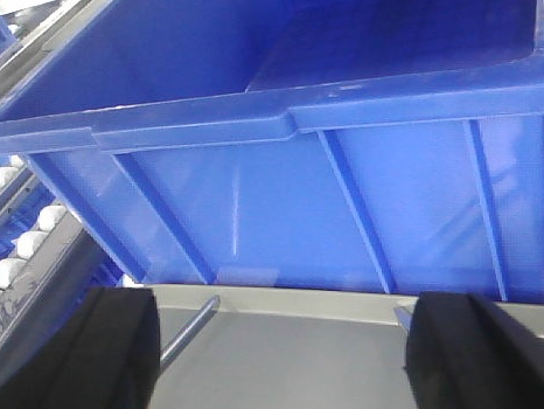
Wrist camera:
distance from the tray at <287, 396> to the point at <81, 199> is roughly 19 centimeters
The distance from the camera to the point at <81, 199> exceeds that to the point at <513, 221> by 12 centimeters.
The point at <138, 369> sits 10 centimeters from the camera.
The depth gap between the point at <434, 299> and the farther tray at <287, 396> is 23 centimeters.
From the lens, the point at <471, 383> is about 9 centimeters away.
